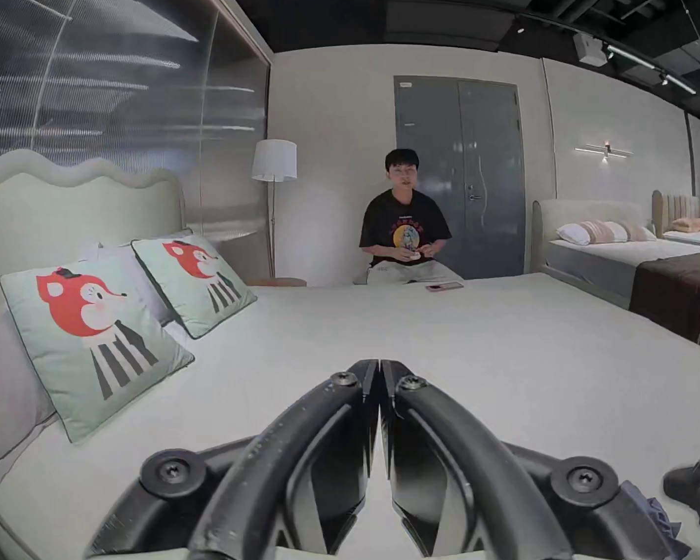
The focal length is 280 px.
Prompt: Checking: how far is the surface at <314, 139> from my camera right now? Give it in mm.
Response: Estimated at 2624 millimetres.

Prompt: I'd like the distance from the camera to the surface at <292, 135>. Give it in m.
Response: Looks like 2.631 metres.

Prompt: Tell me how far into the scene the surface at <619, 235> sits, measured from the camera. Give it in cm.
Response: 198.1 centimetres, roughly.

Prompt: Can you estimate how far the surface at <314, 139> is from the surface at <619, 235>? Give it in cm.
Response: Around 342.4 centimetres, point to point.

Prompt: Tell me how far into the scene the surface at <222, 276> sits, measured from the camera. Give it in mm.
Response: The surface at <222, 276> sits about 1041 millimetres away.

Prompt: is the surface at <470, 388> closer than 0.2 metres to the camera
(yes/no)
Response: No.

